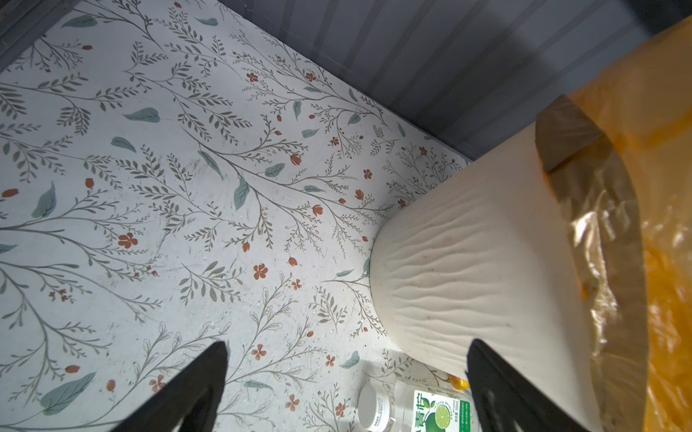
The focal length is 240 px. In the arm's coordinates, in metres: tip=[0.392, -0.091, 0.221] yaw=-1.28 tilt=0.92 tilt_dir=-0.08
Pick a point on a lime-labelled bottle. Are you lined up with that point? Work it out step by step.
Lime-labelled bottle: at (438, 409)
Going straight down, the gripper lands at: (263, 332)
Error right in the picture ≈ 0.203 m
Error up in the picture ≈ -0.084 m
Picture right, in the arm's axes = (cos(yaw), sin(yaw)) = (cos(-1.28), sin(-1.28)) = (0.287, -0.958)
Picture up, in the arm's axes = (-sin(yaw), cos(yaw)) = (0.958, 0.287)
Move = error right · picture right + error up · picture up = 0.203 · (0.287, -0.958) + (-0.084) · (0.958, 0.287) = (-0.022, -0.219) m
Target = tip + move = (0.392, -0.091) + (-0.022, -0.219) = (0.370, -0.310) m
Length of the move = √((-0.022)² + (-0.219)²) = 0.220 m
Lined up (within 0.02 m)? 0.220 ≥ 0.02, so no
